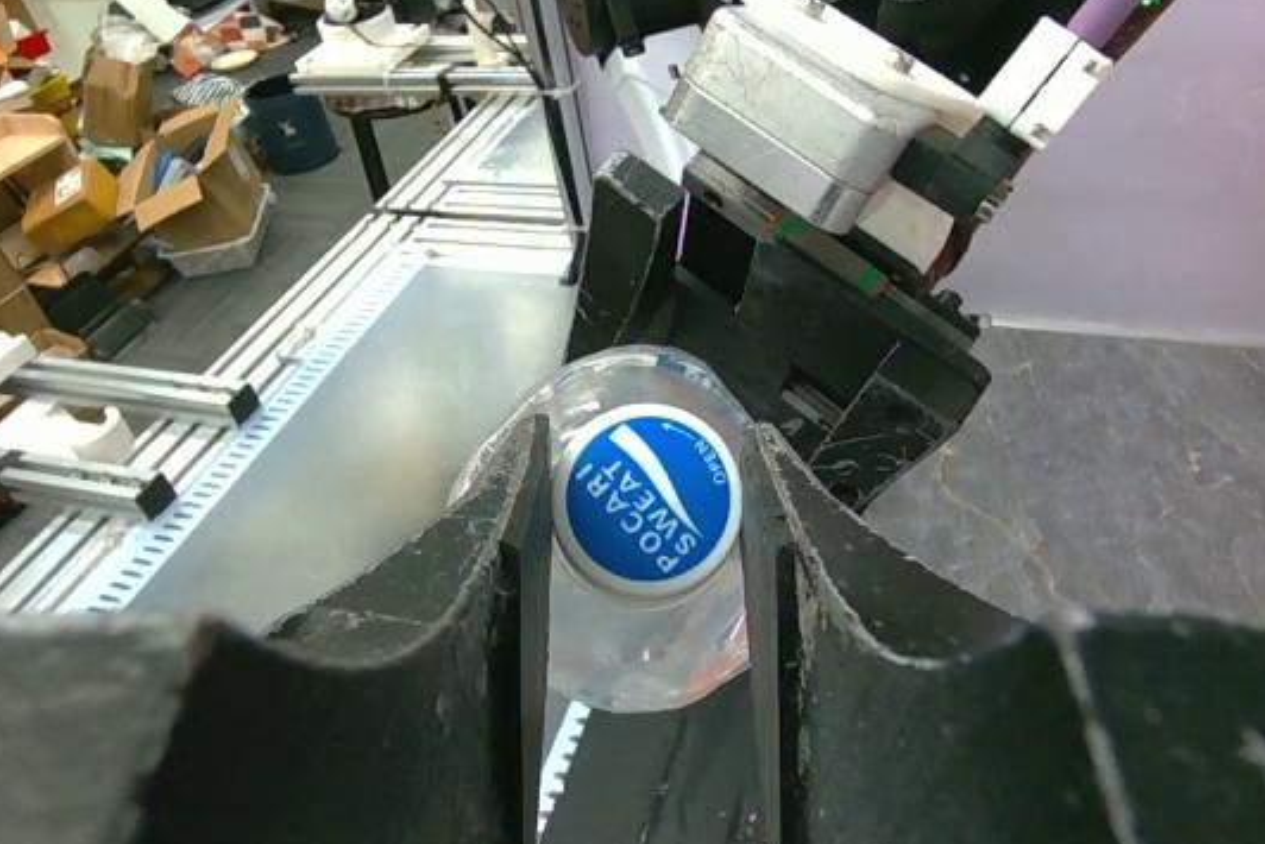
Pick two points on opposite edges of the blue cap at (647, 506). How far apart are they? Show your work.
Physical size ≈ 2.8 cm
Opposite edges: (647, 405), (647, 597)
Size in pixels = 597 - 405 = 192 px
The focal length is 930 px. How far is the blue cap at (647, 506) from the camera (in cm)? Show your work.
Distance = focal length * physical size / size in pixels = 930 * 2.8 / 192 = 13.6 cm
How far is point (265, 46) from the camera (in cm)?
369.8
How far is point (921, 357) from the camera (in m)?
0.206
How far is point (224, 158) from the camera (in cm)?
255.4
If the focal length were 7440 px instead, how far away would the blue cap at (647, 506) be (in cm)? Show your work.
Distance = focal length * physical size / size in pixels = 7440 * 2.8 / 192 = 108.5 cm
